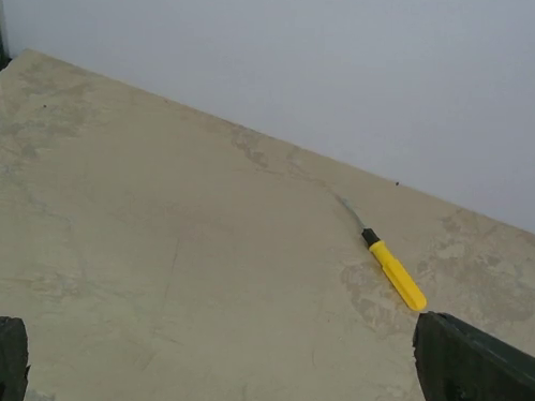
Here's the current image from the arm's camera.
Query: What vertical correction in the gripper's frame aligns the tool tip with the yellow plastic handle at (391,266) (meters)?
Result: 0.197 m down
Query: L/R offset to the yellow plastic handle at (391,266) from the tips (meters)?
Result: 0.187 m right
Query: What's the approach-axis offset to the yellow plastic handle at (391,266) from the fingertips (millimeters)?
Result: 306 mm
